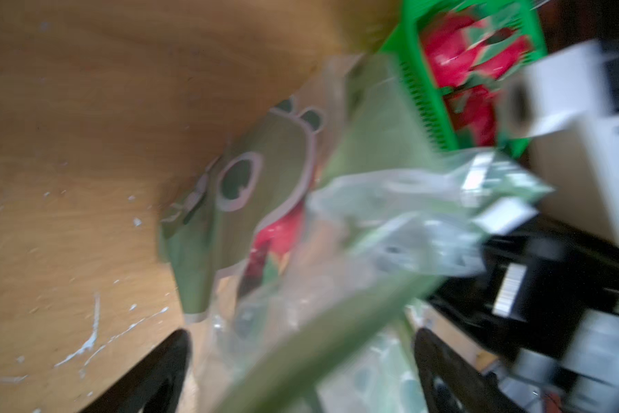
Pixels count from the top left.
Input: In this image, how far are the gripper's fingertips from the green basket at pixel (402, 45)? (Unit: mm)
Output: approximately 315 mm
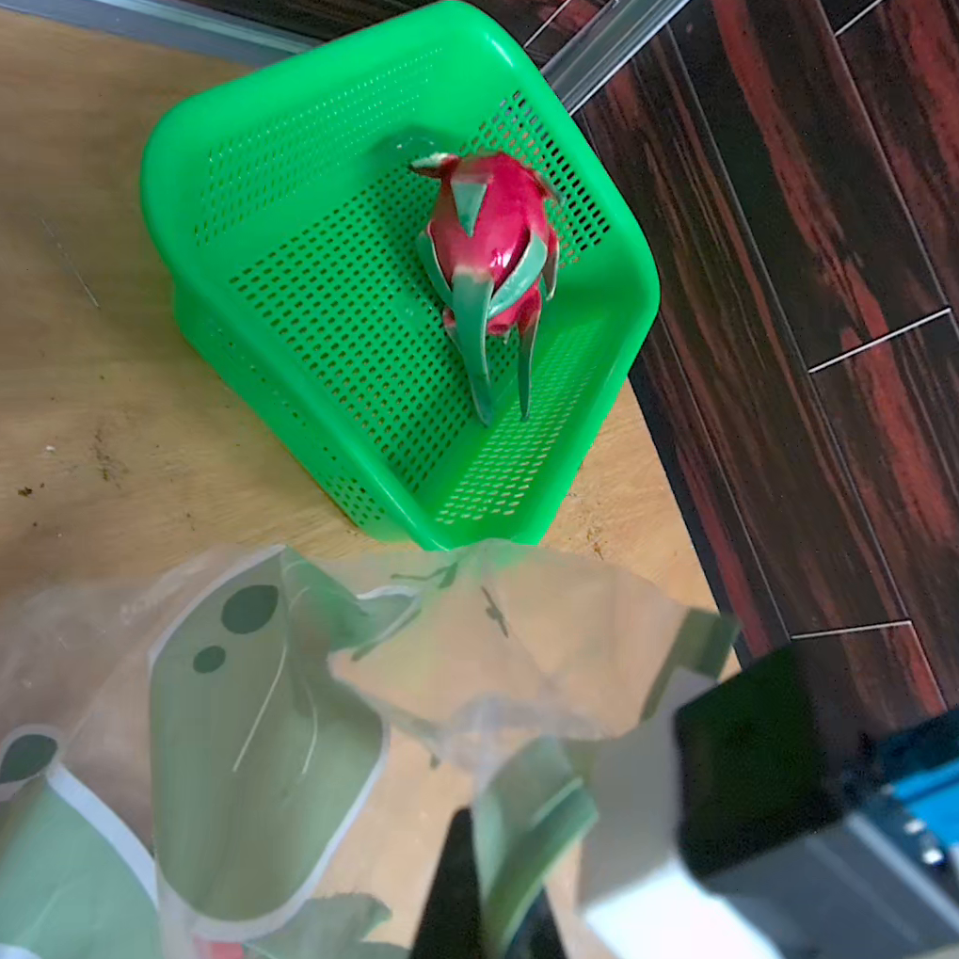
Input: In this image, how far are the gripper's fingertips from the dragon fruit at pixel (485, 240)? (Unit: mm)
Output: approximately 378 mm
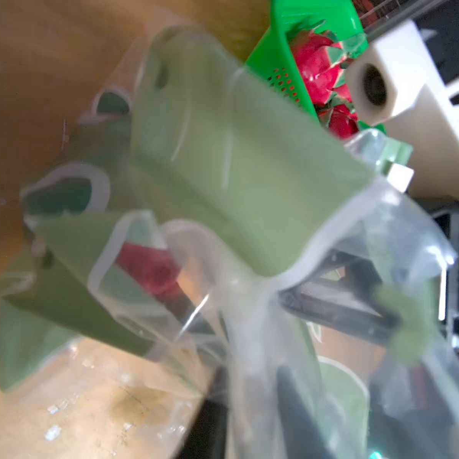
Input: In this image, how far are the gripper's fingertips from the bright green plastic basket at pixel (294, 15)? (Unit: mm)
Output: approximately 409 mm
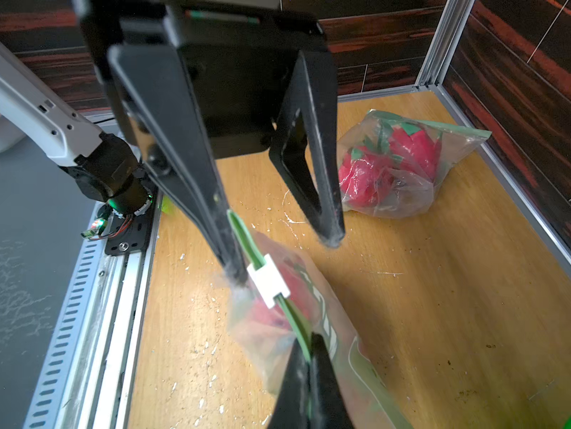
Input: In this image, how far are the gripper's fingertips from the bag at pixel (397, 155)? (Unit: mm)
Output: approximately 397 mm
